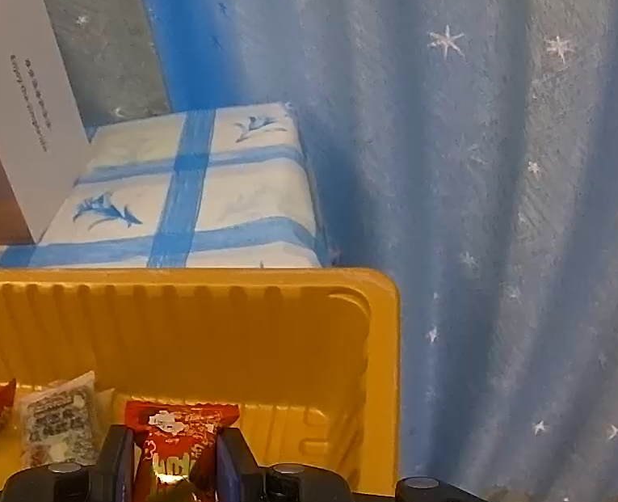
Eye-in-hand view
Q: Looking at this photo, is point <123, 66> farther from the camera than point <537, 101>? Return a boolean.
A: True
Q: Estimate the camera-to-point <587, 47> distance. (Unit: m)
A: 0.42 m
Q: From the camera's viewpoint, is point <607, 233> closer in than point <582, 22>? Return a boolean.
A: False
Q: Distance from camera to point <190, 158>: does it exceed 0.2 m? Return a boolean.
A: True
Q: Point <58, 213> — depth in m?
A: 0.45 m
